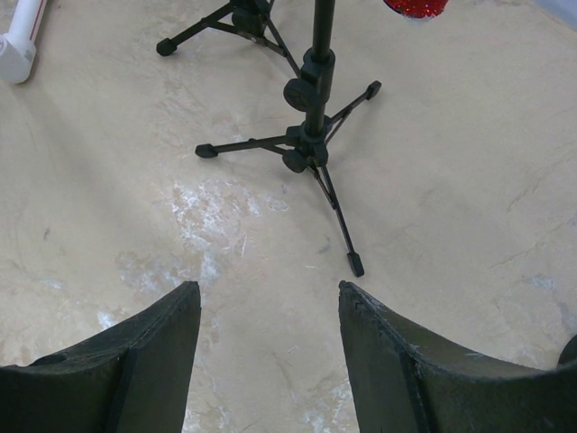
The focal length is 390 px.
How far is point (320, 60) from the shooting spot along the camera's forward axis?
0.233m

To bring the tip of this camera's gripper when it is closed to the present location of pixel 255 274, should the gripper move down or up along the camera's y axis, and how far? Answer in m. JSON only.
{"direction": "down", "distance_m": 0.025}

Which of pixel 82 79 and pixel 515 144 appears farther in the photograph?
pixel 82 79

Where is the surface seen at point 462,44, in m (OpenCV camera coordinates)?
(0.189, -0.187, 0.433)

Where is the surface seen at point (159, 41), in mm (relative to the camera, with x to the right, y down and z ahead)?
(-149, -200, 444)

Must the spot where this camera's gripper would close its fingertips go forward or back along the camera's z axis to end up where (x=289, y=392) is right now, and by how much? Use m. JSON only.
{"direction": "forward", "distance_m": 0.177}

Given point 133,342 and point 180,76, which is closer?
point 133,342

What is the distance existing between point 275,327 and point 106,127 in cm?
27.3

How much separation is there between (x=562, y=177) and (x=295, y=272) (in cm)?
27.1

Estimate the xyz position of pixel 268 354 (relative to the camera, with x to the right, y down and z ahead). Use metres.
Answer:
(-0.018, 0.118, 0.334)

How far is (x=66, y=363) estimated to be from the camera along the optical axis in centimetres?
6.7

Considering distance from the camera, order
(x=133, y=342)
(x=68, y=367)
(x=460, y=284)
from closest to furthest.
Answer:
(x=68, y=367) < (x=133, y=342) < (x=460, y=284)

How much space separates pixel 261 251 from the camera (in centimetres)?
36.3

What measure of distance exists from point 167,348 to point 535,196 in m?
0.386

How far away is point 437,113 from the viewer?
40.6 cm

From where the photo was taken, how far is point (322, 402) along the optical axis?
0.321m

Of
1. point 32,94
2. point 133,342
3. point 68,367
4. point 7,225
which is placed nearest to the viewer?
point 68,367

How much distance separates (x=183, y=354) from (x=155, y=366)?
2.8cm

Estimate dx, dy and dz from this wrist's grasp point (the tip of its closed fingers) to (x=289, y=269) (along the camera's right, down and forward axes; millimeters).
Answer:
(8, 20, 210)

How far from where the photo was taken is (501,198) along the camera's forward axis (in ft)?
1.231

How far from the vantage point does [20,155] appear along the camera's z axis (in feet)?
1.319

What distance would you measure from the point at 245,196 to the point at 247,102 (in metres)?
0.106

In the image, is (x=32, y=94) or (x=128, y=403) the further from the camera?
(x=32, y=94)

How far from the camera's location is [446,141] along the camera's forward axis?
395mm

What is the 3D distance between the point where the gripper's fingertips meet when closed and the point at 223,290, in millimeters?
215

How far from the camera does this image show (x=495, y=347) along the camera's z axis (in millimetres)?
332

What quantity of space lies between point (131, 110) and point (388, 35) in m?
0.294
